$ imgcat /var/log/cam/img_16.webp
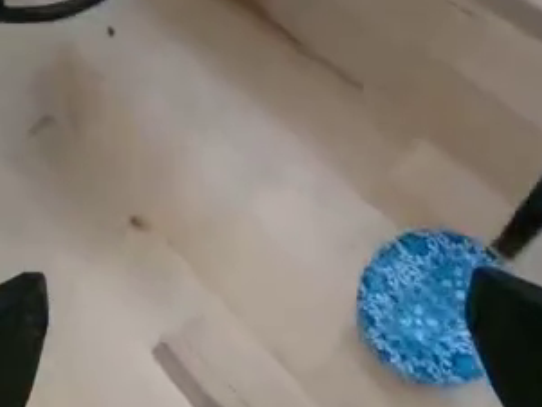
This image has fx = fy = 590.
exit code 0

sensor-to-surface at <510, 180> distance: 0.299 m
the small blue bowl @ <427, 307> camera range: 0.240 m
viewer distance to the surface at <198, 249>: 0.304 m
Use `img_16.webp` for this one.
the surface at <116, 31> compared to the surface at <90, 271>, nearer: the surface at <90, 271>
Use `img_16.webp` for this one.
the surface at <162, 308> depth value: 0.294 m
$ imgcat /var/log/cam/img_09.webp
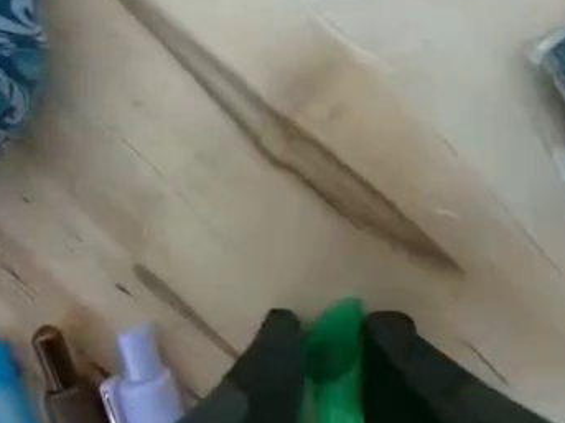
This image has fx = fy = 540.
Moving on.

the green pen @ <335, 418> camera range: 0.098 m
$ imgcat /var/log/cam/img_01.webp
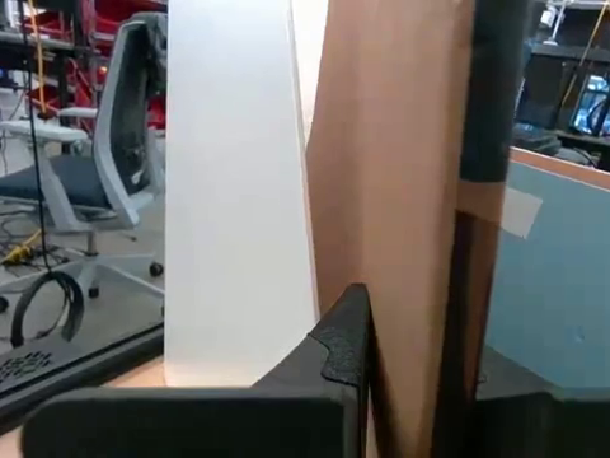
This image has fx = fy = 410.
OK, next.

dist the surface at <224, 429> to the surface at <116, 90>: 1.572 m
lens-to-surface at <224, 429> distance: 0.035 m
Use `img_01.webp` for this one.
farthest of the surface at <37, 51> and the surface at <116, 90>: the surface at <37, 51>
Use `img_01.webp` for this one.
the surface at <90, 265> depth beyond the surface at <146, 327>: 1.469 m
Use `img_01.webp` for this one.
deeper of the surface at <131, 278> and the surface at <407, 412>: the surface at <131, 278>
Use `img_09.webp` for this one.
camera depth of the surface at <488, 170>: 0.089 m
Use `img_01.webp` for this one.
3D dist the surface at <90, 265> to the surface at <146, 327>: 1.660 m
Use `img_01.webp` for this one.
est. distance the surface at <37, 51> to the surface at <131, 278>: 1.223 m
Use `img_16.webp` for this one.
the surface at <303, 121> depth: 0.324 m
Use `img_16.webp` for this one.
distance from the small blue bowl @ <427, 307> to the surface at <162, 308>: 0.129 m
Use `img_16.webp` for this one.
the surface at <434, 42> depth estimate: 0.332 m
